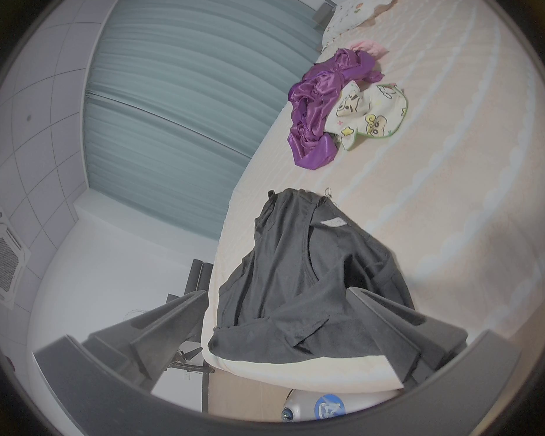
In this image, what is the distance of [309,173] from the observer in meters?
0.338

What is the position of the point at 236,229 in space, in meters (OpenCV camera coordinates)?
(-0.181, 0.057, 0.759)

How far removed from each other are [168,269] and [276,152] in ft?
7.643

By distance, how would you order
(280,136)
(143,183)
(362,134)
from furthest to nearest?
1. (143,183)
2. (280,136)
3. (362,134)

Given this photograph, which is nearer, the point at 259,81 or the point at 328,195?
the point at 328,195

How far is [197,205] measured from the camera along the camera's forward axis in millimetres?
2095

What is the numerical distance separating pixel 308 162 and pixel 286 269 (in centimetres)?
22.9

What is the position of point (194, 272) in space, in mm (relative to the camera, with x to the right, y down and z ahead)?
(-1196, 836, 2095)

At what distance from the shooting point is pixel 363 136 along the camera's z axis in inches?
8.55

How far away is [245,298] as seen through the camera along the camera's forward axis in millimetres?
373

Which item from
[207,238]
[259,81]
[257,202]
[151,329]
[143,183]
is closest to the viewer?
[151,329]

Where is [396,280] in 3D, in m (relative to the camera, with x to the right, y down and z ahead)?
(0.115, 0.058, 0.110)

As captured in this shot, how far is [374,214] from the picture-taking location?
0.167m

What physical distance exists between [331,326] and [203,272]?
95.38 inches

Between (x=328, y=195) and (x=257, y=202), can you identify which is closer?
(x=328, y=195)

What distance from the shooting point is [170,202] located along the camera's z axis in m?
1.996

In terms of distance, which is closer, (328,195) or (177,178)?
(328,195)

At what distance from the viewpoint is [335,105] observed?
207 millimetres

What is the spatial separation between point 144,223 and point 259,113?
2373mm

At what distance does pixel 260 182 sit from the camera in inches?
27.88

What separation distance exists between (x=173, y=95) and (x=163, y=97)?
0.124 m

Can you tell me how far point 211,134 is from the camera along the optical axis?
1.440 meters

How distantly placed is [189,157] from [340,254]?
6.357 ft
